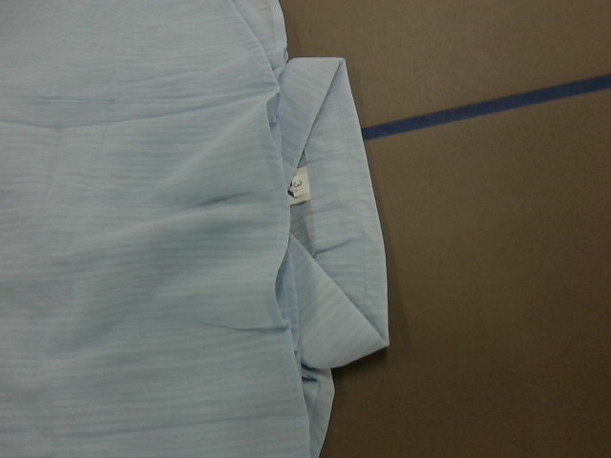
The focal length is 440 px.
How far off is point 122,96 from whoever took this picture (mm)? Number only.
341
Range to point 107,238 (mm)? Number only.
303
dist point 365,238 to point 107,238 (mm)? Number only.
175
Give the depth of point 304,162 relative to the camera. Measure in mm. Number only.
299
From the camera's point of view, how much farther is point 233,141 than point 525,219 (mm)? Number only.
45
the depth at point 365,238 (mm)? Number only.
275
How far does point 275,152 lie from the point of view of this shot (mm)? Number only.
303
